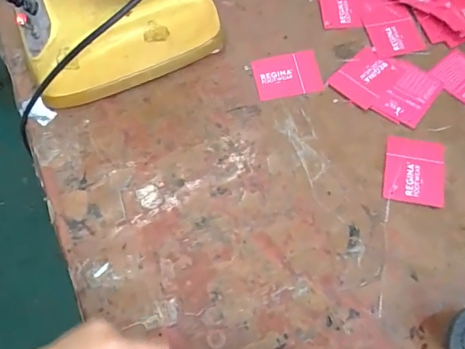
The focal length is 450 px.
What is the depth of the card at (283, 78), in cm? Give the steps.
Opposite edges: (254, 82), (319, 70)
True size ≈ 7.3 cm
Size in the image = √((319 − 254)² + (82 − 70)²) = 66 px
Depth = focal length × true size ÷ size in the image = 450 × 7.3 ÷ 66 = 49.8 cm
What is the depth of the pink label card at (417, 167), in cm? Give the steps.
Opposite edges: (414, 139), (414, 203)
True size ≈ 6.3 cm
Size in the image = 203 − 139 = 64 px
Depth = focal length × true size ÷ size in the image = 450 × 6.3 ÷ 64 = 44.3 cm
